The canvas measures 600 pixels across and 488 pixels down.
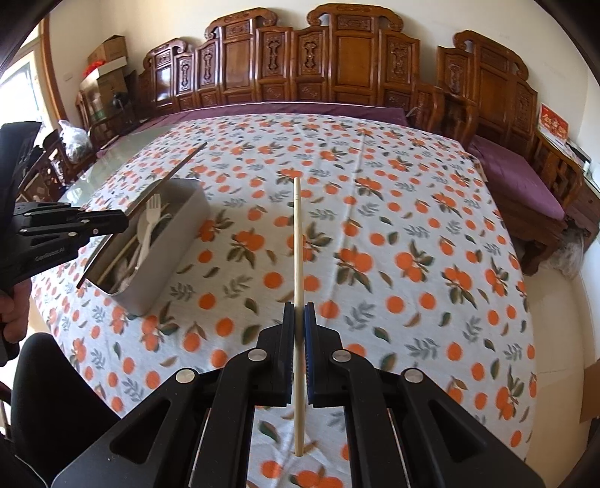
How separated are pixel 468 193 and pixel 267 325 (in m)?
0.424

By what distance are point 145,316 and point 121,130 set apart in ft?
6.374

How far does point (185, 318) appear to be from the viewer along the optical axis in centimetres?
23.0

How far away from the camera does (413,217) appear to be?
310mm

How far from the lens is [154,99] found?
4.276 feet

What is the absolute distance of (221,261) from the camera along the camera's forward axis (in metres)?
0.278

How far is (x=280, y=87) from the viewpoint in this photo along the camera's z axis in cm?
108.6

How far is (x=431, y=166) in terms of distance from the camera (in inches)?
15.90

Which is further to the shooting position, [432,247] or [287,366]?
[432,247]

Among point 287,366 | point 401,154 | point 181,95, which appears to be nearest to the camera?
point 287,366

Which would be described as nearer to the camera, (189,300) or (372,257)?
(189,300)

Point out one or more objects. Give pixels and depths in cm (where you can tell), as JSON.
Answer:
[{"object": "pale chopstick", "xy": [297, 244]}, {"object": "bench", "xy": [515, 178]}, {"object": "tray", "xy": [176, 240], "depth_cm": 26.8}]

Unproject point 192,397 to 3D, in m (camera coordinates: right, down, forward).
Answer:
(-0.033, 0.045, 0.057)

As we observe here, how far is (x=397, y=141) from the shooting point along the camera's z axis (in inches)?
18.83

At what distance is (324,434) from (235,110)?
4.456 feet

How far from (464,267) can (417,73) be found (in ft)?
3.845

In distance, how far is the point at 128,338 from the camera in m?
0.211

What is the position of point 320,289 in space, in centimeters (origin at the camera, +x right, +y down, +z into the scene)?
(2.4, 3.9, 24.7)
